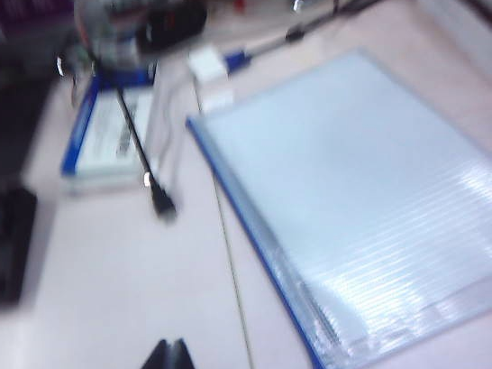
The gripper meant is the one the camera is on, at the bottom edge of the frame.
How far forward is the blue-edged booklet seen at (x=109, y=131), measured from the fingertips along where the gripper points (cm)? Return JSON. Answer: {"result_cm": 39.1}
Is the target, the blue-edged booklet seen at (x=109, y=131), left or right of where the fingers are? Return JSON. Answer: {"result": "left"}
